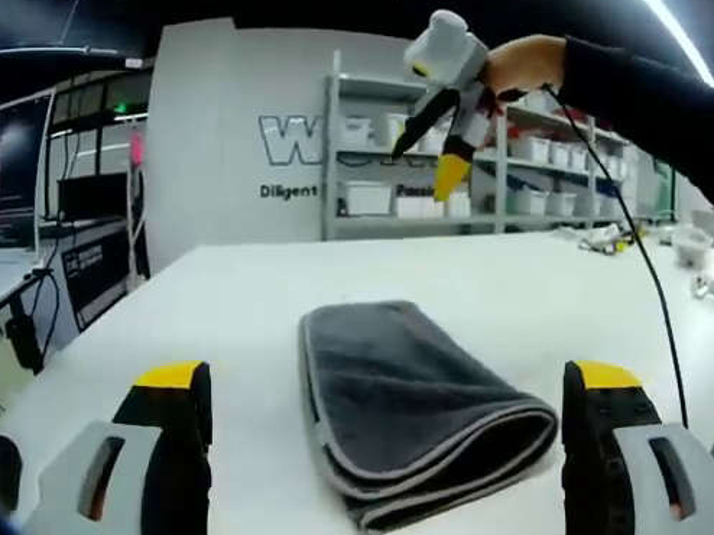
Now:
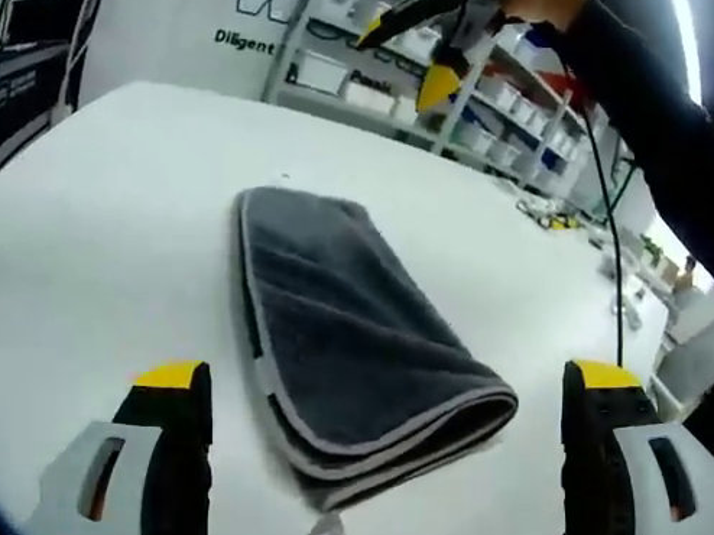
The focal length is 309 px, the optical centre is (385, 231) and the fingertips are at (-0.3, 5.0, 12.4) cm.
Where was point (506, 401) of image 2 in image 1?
[540, 417]
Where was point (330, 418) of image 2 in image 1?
[370, 453]
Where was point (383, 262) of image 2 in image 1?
[427, 337]
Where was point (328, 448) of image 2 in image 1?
[366, 475]
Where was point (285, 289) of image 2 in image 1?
[339, 372]
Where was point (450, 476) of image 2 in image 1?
[497, 503]
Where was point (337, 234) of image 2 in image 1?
[386, 327]
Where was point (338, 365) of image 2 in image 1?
[382, 417]
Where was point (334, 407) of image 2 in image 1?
[374, 445]
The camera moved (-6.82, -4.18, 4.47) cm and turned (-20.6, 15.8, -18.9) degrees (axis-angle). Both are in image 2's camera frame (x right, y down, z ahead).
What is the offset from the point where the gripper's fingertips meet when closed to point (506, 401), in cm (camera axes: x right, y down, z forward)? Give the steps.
Same point in image 1: (540, 417)
Lens distortion: noticeable, but triangulation still works here
Without the rotation = (540, 417) rotated by (20.6, -15.8, 18.9) degrees = (394, 301)
Disparity in x = 394 - 506 = -112 px
Pixels from centre = 394 - 385 = 9 px
Depth = (focal length × move right - pixels from centre × move ahead) / disparity = (309 × (-6.82) - 9 × 4.47) / (-112) = (-2107.38 - 40.23) / (-112) = -2147.61 / (-112) = 19.2 cm
Right of the camera ≈ 9.0 cm
Down from the camera ≈ 12.7 cm
From the fingertips = (right, down, depth) - fingertips = (9.0, 12.7, 19.2) - (-0.3, 5.0, 12.4) = (9.3, 7.7, 6.8) cm
Would the fingertips close on that exact spot? no
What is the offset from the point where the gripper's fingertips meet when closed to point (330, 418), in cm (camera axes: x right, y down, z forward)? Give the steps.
Same point in image 1: (370, 453)
Lens distortion: too large to triangulate
Depth by eye ≈ 15.4 cm
Right of the camera ≈ -3.2 cm
Down from the camera ≈ 10.9 cm
From the fingertips = (right, down, depth) - fingertips = (-3.2, 10.9, 15.4) - (-0.3, 5.0, 12.4) = (-2.9, 5.9, 3.0) cm
Would the fingertips close on that exact spot? no
